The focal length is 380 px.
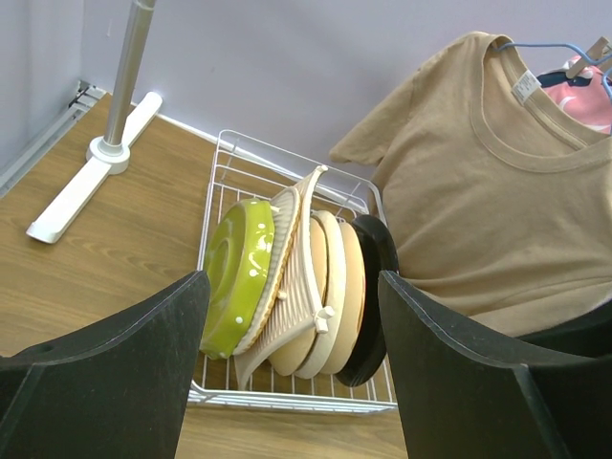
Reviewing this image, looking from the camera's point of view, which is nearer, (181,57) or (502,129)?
(502,129)

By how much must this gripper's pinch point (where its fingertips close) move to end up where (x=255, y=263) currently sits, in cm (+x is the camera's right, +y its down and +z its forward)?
(-4.5, 1.0, 21.4)

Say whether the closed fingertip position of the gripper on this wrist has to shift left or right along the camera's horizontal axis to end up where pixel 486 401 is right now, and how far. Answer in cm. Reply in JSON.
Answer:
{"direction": "right", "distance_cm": 3.6}

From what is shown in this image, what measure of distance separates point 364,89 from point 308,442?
571 mm

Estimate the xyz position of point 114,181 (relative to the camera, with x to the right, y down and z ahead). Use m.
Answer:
(-0.300, -0.082, 0.575)

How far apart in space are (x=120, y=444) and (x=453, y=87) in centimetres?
58.8

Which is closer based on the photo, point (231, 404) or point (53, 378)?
point (53, 378)

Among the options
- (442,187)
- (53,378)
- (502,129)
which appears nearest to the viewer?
(53,378)

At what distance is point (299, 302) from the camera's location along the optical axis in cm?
33.7

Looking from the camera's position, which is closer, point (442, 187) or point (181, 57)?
point (442, 187)

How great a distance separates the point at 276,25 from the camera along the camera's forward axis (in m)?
0.605

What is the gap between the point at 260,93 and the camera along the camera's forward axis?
0.689 meters

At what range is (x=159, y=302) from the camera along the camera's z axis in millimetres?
109

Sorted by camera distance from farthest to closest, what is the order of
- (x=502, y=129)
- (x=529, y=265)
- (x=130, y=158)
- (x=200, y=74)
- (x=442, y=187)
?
(x=200, y=74)
(x=130, y=158)
(x=442, y=187)
(x=502, y=129)
(x=529, y=265)

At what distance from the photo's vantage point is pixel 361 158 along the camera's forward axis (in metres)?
0.698

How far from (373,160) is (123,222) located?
0.435 meters

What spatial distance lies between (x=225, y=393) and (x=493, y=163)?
0.424m

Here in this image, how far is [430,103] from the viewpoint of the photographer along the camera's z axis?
57.9 centimetres

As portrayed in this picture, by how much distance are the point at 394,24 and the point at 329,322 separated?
1.602ft

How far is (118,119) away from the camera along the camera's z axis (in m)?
0.527

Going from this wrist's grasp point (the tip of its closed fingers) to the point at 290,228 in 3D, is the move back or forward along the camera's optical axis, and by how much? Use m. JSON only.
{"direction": "forward", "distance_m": 0.232}

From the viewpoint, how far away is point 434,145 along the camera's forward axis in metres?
0.569

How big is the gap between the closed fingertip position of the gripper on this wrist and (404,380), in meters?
0.056

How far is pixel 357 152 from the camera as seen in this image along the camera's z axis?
0.690 meters

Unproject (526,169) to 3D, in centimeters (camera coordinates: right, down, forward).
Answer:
(26.3, -7.8, 44.9)

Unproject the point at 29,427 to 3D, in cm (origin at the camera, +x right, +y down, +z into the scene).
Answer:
(-4.4, 3.1, 5.8)

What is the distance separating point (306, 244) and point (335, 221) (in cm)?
9.0
